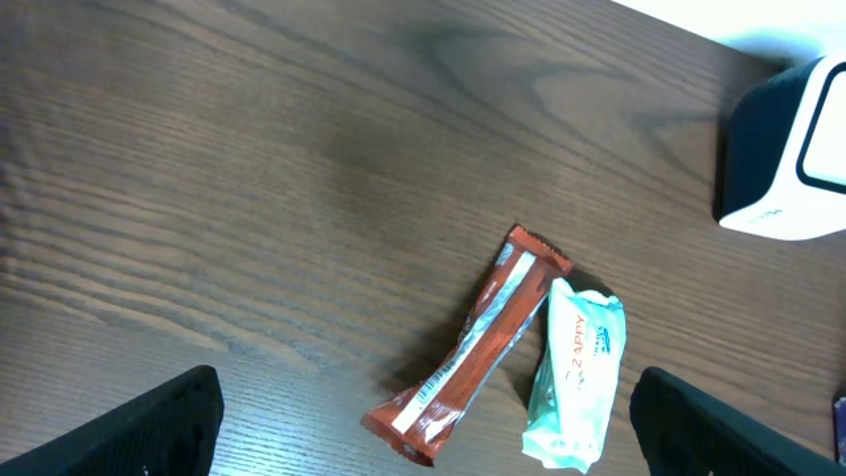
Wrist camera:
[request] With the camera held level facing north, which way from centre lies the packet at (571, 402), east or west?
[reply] east
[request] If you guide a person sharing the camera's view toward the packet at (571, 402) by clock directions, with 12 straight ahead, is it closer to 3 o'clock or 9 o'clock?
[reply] 3 o'clock
